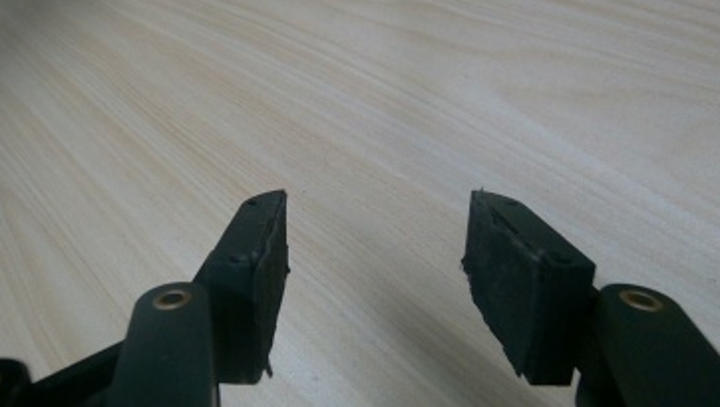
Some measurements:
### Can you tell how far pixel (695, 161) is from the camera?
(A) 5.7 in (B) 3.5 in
A

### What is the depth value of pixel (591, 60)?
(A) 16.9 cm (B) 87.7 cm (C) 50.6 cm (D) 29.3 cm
A

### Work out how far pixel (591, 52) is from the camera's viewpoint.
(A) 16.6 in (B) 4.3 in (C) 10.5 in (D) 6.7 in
D

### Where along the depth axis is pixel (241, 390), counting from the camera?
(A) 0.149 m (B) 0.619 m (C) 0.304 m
A

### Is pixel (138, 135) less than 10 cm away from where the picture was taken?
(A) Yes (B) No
B

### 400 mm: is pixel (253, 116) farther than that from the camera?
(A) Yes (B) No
B

